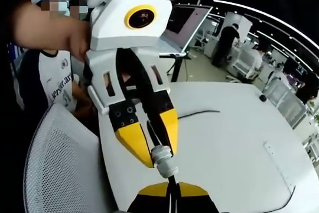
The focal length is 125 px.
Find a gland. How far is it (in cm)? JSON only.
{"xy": [164, 158], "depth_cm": 11.6}
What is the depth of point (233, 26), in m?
2.177
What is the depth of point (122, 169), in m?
0.266
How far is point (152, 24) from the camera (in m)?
0.100
